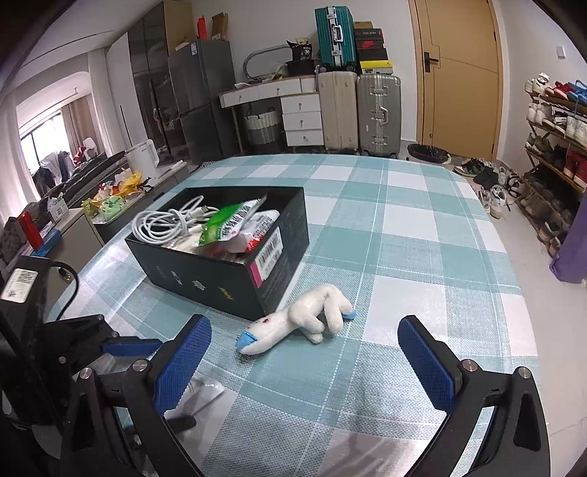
Tell me which of the spot at pixel [315, 89] and the spot at pixel [189, 115] sits nearer to the lens. Answer in a sentence.
Answer:
Out of the spot at pixel [315, 89] and the spot at pixel [189, 115], closest to the camera is the spot at pixel [315, 89].
Tell me which of the spot at pixel [351, 63] and the spot at pixel [291, 147] sits nearer to the lens. Answer in a sentence.
Answer:
Out of the spot at pixel [351, 63] and the spot at pixel [291, 147], closest to the camera is the spot at pixel [351, 63].
Tell me which of the spot at pixel [470, 391] and the spot at pixel [273, 390] sits nearer to the lens. Answer in a sentence.
Answer:
Out of the spot at pixel [470, 391] and the spot at pixel [273, 390], closest to the camera is the spot at pixel [470, 391].
The spot at pixel [315, 89] is how far from the spot at pixel [470, 391]? Answer in a sentence.
Answer:
distance from the spot at pixel [470, 391] to the spot at pixel [315, 89] is roughly 2.01 m
How far is the spot at pixel [468, 131] away from the spot at pixel [291, 147]? Answer in a sentence.
Answer:
In the real scene, the spot at pixel [468, 131] and the spot at pixel [291, 147] are separated by 1.78 m, point to point.
Based on this photo, what's the distance between the spot at pixel [351, 63] and the spot at pixel [273, 390]? Answer in a sentence.
Answer:
Measured point to point, the spot at pixel [351, 63] and the spot at pixel [273, 390] are 2.00 m apart.
Along the viewing direction, how far away is the spot at pixel [468, 131]? Answer in a sentence.
Answer:
Measured from the camera, the spot at pixel [468, 131] is 1.56 m away.
